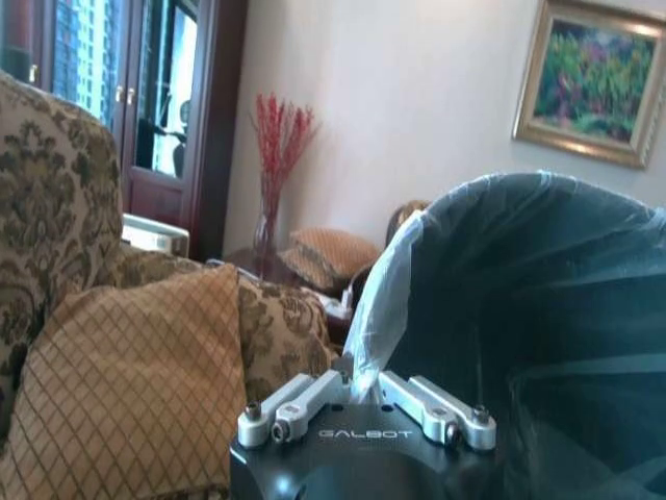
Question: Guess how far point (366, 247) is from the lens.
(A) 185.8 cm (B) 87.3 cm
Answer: A

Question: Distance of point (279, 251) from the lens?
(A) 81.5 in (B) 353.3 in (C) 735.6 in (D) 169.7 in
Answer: A

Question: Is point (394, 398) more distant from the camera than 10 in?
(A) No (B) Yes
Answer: A

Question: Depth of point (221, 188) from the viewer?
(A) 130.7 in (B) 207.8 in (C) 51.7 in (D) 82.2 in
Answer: D

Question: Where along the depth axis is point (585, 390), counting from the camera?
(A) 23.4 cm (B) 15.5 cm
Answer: A

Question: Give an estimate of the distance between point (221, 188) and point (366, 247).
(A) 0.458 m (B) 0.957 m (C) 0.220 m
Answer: B

